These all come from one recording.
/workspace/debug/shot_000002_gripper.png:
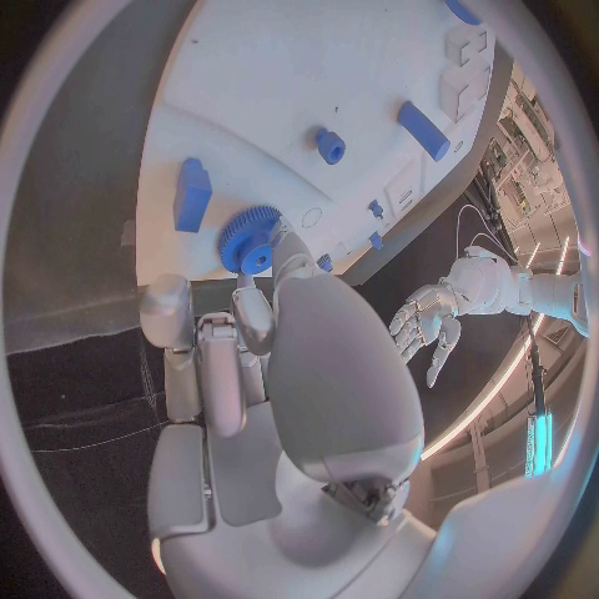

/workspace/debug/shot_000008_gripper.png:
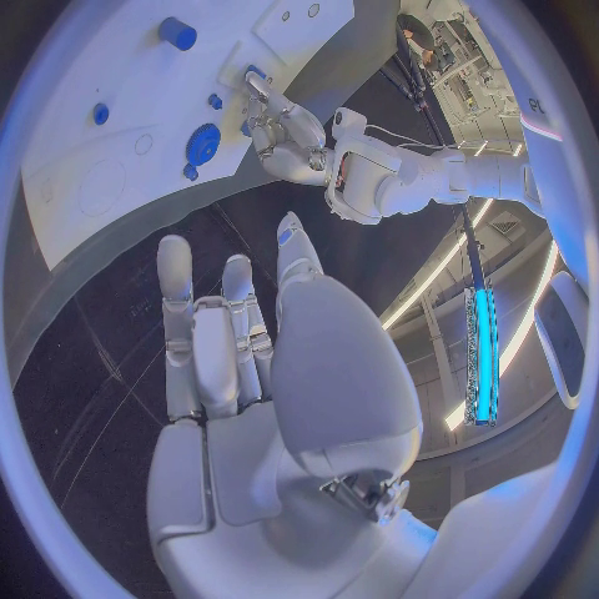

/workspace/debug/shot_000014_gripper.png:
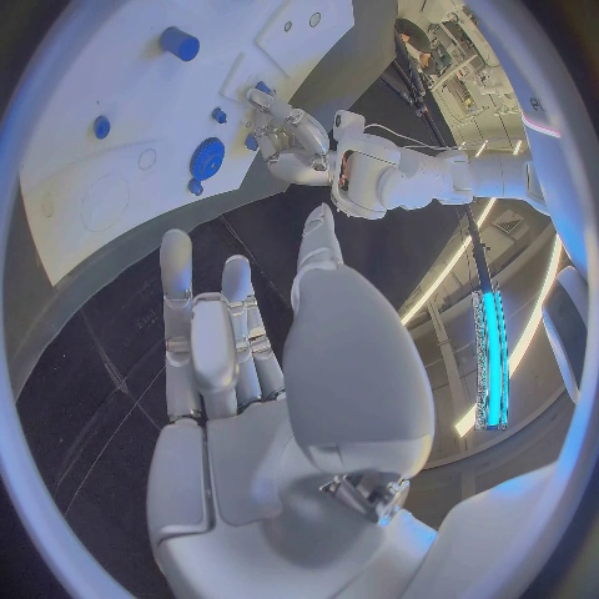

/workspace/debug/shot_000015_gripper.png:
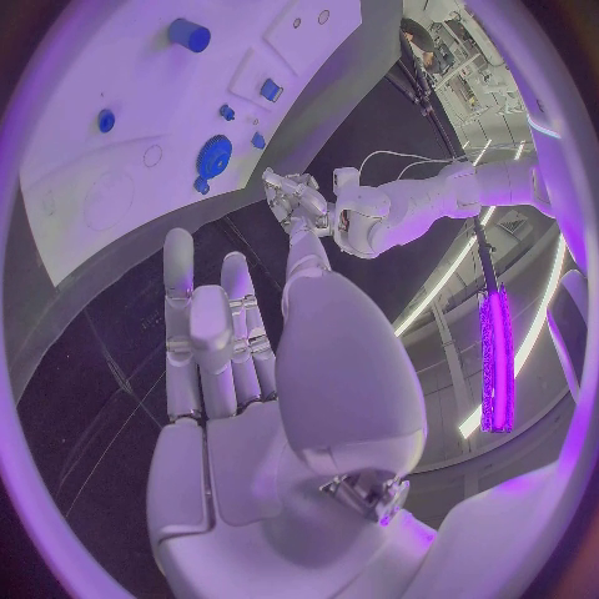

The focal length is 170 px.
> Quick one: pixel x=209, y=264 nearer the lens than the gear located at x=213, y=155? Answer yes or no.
No.
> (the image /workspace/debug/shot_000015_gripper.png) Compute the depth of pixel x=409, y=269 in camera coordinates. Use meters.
Around 1.065 metres.
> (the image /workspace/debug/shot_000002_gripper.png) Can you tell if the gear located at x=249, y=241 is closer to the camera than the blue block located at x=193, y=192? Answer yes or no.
No.
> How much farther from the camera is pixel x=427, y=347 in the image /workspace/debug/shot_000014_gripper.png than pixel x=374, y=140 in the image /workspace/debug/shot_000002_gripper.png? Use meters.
2.143 metres.
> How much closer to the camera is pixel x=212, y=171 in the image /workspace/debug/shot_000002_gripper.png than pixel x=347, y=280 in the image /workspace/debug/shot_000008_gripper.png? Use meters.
1.104 metres.
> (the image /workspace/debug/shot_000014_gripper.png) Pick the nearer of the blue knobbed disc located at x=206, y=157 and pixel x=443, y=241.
The blue knobbed disc located at x=206, y=157.
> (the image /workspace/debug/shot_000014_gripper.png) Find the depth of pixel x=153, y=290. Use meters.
Around 0.609 metres.
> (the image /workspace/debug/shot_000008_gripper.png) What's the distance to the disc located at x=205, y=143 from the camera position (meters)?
Around 0.186 metres.
